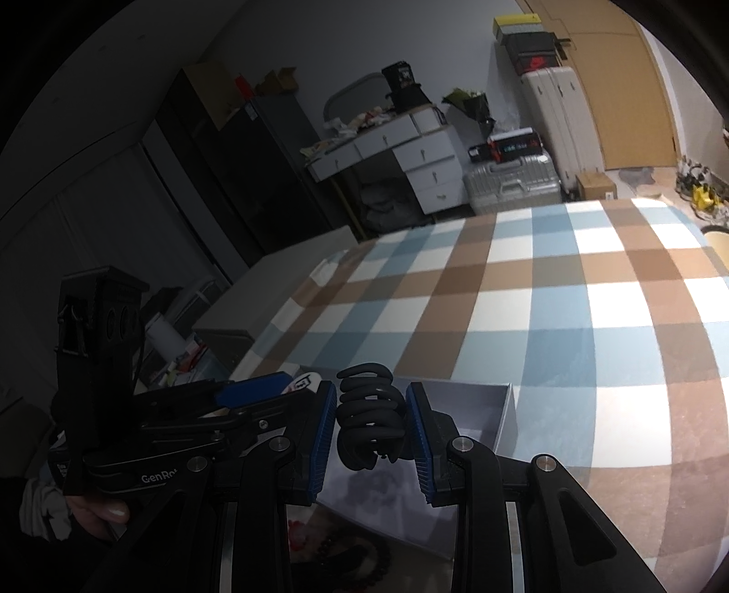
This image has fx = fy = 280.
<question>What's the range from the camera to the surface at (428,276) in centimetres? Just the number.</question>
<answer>38.7</answer>
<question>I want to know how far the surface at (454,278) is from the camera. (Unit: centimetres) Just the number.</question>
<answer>35.3</answer>
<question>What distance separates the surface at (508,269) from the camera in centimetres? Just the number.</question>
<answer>31.3</answer>
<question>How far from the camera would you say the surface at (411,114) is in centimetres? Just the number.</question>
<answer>123.8</answer>
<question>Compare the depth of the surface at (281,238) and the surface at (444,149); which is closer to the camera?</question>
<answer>surface at (444,149)</answer>
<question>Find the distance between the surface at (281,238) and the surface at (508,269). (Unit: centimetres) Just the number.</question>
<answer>225.8</answer>
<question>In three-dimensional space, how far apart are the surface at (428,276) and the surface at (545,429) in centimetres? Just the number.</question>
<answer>27.0</answer>
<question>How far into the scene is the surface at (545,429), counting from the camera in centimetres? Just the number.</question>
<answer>15.7</answer>
